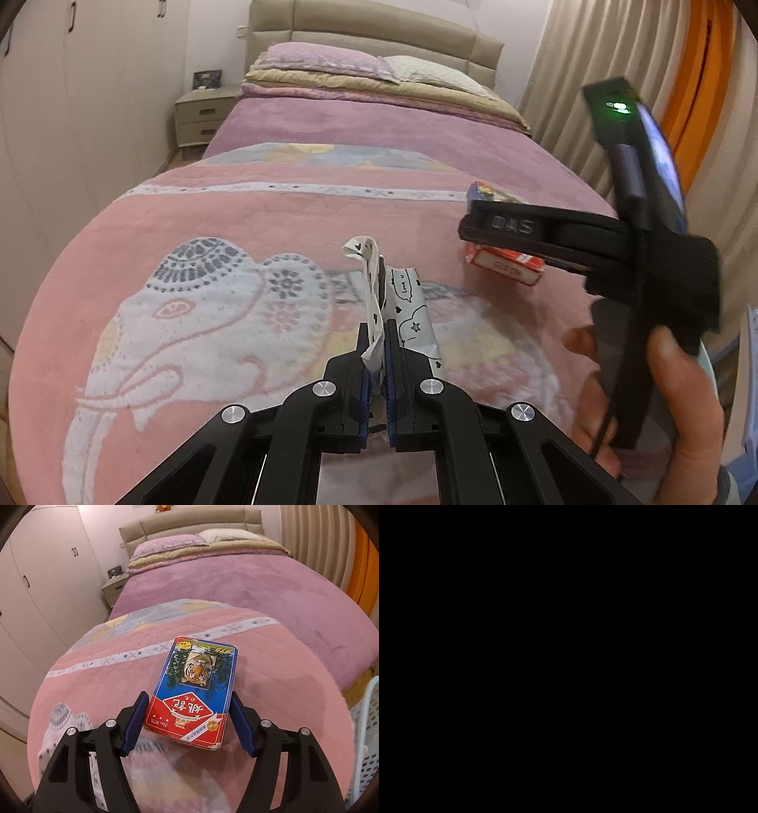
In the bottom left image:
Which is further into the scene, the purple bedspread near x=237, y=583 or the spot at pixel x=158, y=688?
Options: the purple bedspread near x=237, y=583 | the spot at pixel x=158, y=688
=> the purple bedspread near x=237, y=583
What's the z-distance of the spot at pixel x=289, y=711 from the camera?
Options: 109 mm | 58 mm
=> 109 mm
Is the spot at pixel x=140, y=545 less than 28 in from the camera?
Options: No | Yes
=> No
